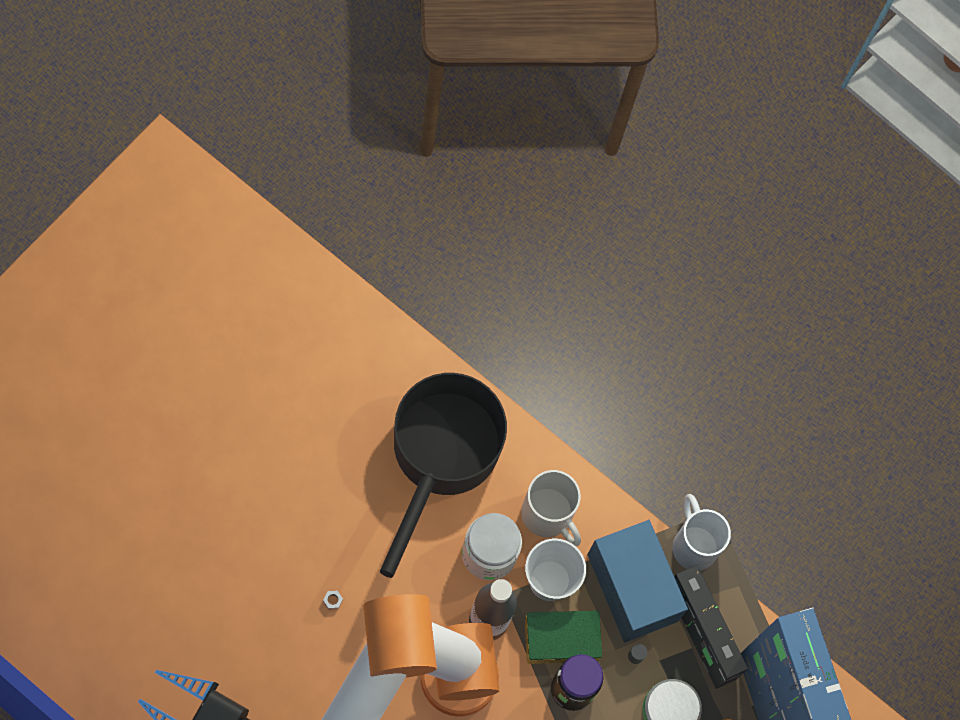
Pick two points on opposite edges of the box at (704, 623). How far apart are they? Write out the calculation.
Physical span ≈ 17.4 cm
Endpoints: (680, 573), (732, 680)
Apparent span = sqrt((732 - 680)^2 + (680 - 573)^2) = 119 px
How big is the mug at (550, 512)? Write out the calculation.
Physical span ≈ 10.0 cm
Endpoints: (549, 470), (551, 536)
Apparent span = sqrt((551 - 549)^2 + (536 - 470)^2) = 66 px
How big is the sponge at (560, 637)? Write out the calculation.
Physical span ≈ 11.1 cm
Endpoints: (526, 638), (600, 636)
Apparent span = sqrt((600 - 526)^2 + (638 - 636)^2) = 74 px
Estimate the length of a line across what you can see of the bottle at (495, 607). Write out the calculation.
Physical span ≈ 5.8 cm
Endpoints: (476, 598), (512, 616)
Apparent span = sqrt((512 - 476)^2 + (616 - 598)^2) = 40 px
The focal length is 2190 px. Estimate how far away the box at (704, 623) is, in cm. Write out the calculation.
Distance from the camera = focal length * physical span / apparent span = 2190 * 17.4 / 119 = 320.2 cm
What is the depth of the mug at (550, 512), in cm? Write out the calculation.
Distance from the camera = focal length * physical span / apparent span = 2190 * 10.0 / 66 = 331.8 cm
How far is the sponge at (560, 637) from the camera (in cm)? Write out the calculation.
Distance from the camera = focal length * physical span / apparent span = 2190 * 11.1 / 74 = 328.5 cm
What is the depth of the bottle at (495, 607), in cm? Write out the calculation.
Distance from the camera = focal length * physical span / apparent span = 2190 * 5.8 / 40 = 317.6 cm
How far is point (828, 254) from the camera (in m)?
4.448
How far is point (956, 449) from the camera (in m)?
4.341
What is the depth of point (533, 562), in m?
3.293
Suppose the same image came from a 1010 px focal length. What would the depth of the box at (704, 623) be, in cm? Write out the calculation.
Distance from the camera = focal length * physical span / apparent span = 1010 * 17.4 / 119 = 147.7 cm
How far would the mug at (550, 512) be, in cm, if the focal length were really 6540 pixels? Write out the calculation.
Distance from the camera = focal length * physical span / apparent span = 6540 * 10.0 / 66 = 990.9 cm
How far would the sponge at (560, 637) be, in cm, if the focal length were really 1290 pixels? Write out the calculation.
Distance from the camera = focal length * physical span / apparent span = 1290 * 11.1 / 74 = 193.5 cm
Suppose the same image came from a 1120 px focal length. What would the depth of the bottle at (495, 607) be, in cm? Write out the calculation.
Distance from the camera = focal length * physical span / apparent span = 1120 * 5.8 / 40 = 162.4 cm
